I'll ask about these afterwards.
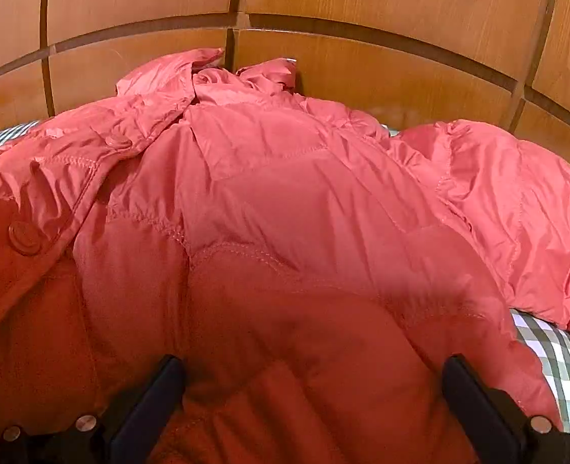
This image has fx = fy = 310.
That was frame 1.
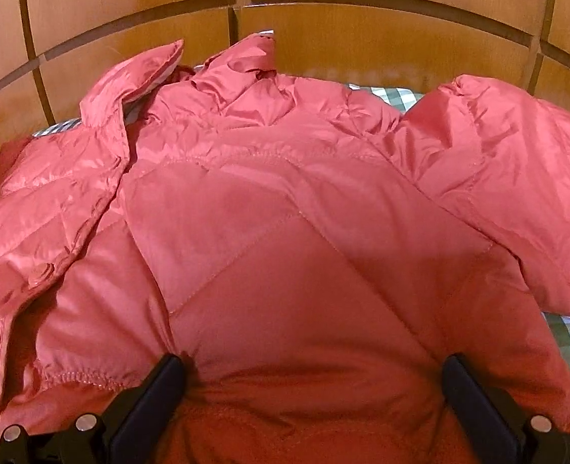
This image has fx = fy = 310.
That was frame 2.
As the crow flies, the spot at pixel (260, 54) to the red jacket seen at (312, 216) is 17.4 cm.
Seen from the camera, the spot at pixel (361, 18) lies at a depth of 32.5 cm.
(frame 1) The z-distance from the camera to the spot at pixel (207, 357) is 11.5 cm.
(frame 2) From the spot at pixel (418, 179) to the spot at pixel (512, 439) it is 14.4 cm.
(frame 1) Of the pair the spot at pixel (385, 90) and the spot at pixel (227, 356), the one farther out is the spot at pixel (385, 90).
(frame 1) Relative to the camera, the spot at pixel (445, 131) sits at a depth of 23.1 cm.
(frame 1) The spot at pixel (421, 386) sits 9.6 cm from the camera.
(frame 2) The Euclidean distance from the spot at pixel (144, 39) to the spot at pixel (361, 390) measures 50.7 cm.
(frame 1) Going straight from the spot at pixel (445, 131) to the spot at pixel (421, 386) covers 21.5 cm.
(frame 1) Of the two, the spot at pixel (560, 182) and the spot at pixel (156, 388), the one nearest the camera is the spot at pixel (156, 388).
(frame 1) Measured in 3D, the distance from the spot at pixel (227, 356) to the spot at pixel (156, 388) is 3.5 cm.
